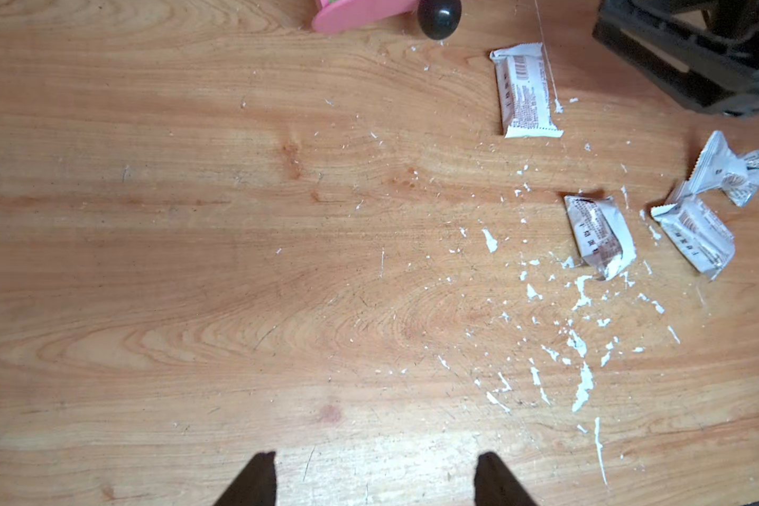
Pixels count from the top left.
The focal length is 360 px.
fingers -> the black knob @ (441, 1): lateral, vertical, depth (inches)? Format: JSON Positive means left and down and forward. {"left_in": -1.9, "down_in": -5.2, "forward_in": 9.1}
